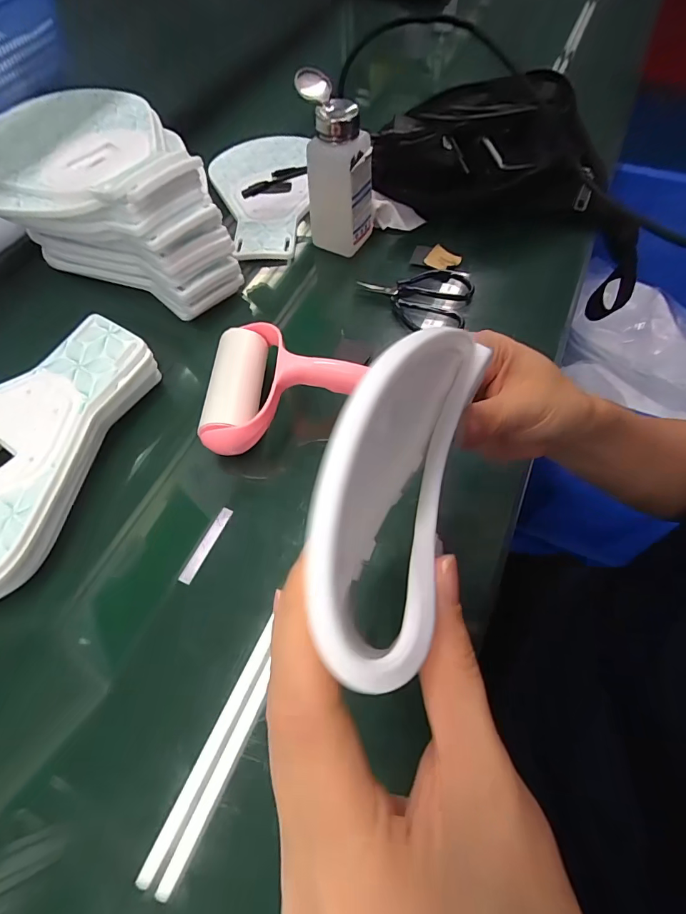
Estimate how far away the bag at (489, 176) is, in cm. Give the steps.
Endpoints: (374, 135), (633, 289)
True size ≈ 34.4 cm
Apparent size = √((633 - 374)² + (289 - 135)²) = 301 px
Focal length ≈ 420 px
Depth = focal length × true size / apparent size = 420 × 34.4 / 301 = 48.0 cm
